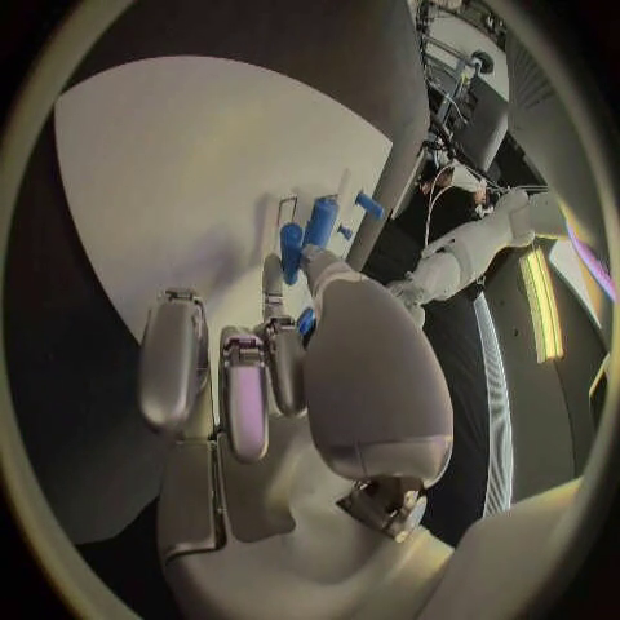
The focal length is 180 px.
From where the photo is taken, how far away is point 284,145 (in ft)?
0.323

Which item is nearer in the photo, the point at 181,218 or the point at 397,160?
the point at 181,218

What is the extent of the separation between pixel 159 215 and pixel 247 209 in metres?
0.058

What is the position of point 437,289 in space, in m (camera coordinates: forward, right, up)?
(0.317, 0.290, 0.034)

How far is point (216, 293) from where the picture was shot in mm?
128

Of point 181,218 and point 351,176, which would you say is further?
point 351,176

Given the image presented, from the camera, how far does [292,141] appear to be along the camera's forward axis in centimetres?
10.1

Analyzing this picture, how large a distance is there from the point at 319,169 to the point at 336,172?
33 mm

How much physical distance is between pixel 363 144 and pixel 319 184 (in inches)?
3.41

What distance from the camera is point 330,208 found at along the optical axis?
0.140 metres

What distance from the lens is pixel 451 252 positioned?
0.305 metres

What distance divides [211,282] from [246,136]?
3.25 inches

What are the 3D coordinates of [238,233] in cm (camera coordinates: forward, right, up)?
(11.4, -4.7, 4.3)

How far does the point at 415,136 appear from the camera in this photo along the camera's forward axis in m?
0.325

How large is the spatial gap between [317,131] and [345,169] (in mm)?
75

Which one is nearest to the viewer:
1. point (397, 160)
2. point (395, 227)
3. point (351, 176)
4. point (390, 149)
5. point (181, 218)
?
point (181, 218)

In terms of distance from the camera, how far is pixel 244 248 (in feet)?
0.420

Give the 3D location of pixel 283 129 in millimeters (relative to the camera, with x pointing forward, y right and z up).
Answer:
(90, -14, 94)

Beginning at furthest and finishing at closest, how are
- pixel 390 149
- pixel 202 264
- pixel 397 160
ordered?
pixel 397 160
pixel 390 149
pixel 202 264

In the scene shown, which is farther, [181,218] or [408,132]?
[408,132]

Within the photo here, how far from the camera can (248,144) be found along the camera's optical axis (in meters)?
0.080

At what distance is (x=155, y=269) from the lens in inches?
2.94

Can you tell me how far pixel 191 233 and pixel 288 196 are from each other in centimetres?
8.1
